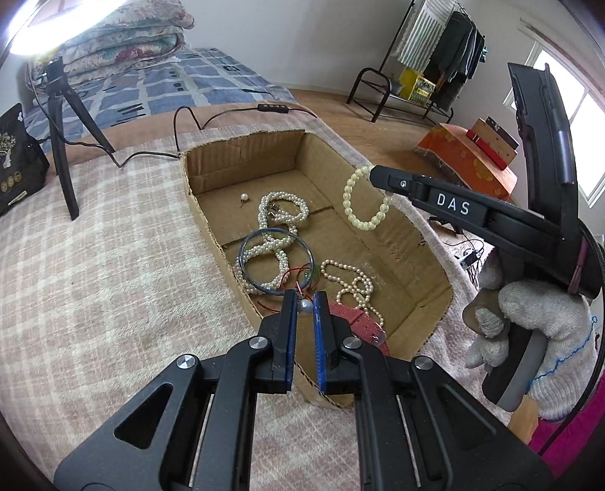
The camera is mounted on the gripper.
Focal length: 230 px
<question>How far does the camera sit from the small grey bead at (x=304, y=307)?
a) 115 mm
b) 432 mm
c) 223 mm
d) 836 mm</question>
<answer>a</answer>
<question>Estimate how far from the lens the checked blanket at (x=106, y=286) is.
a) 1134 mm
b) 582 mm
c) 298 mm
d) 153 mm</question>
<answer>d</answer>
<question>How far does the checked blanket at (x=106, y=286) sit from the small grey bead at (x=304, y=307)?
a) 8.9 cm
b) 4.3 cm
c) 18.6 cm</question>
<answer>c</answer>
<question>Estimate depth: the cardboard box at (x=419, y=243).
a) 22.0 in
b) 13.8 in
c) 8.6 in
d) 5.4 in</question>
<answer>c</answer>
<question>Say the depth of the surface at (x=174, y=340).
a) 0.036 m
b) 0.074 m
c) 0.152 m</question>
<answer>c</answer>
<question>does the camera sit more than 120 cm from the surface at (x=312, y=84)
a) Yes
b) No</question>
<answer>a</answer>
